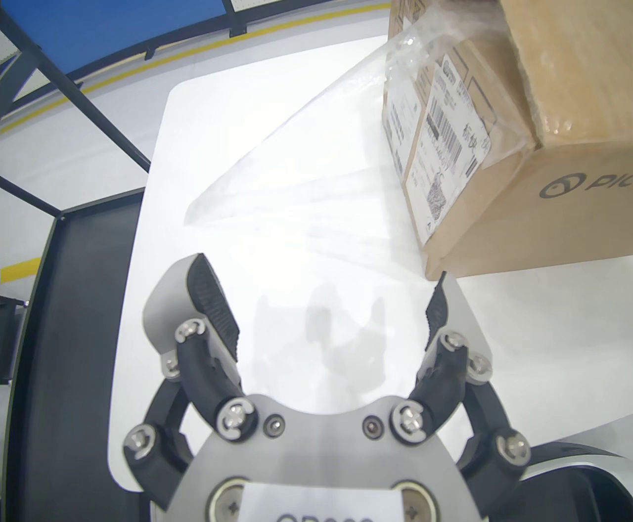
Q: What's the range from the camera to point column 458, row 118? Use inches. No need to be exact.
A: 5 in
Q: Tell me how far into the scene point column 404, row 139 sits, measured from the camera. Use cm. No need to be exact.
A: 23 cm
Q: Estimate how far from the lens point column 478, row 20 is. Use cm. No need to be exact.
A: 12 cm
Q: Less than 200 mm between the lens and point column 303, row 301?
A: No
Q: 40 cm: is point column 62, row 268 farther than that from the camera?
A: Yes
